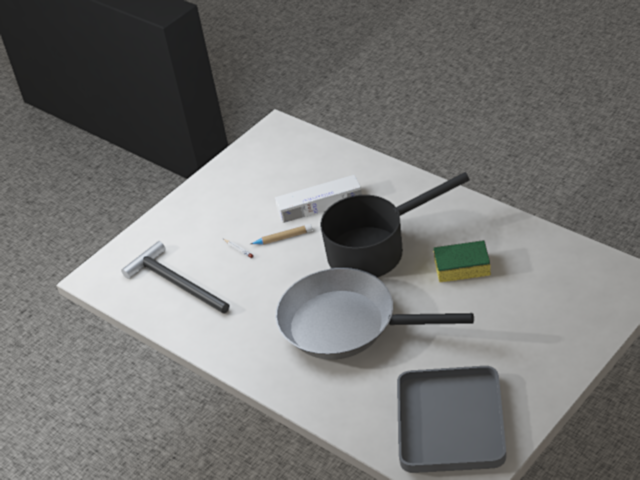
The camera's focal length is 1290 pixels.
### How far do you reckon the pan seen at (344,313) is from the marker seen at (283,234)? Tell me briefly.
I get 0.9 ft.

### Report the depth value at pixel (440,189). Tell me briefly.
It's about 9.0 ft away.

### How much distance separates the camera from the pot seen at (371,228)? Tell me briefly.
It's 9.3 ft away.

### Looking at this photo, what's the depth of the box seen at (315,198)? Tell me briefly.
The depth is 9.4 ft.

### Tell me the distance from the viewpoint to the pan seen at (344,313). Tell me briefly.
The pan seen at (344,313) sits about 8.7 ft away.

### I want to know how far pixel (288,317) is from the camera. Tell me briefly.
Maybe 8.7 ft.

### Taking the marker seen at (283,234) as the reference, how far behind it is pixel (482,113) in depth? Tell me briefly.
Close to 4.4 ft.

